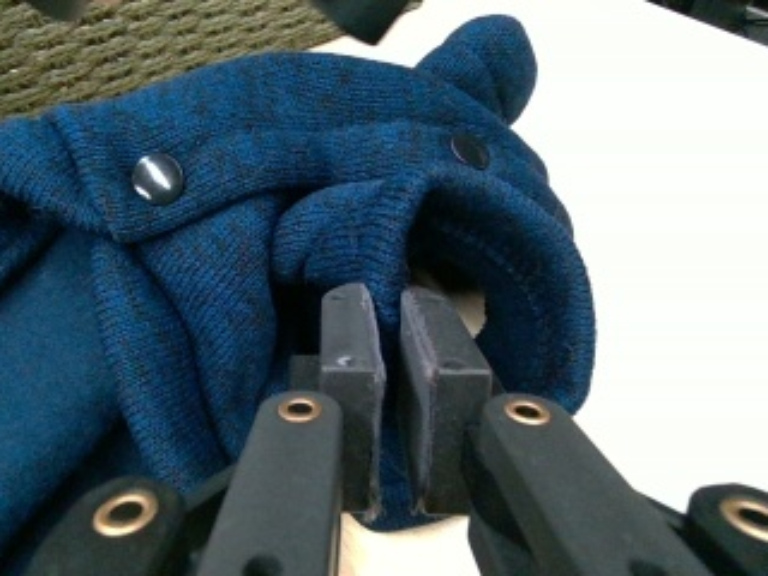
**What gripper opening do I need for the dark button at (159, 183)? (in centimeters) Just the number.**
1.2

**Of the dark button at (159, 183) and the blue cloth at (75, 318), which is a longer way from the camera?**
blue cloth

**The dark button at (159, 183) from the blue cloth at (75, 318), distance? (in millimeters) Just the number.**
62

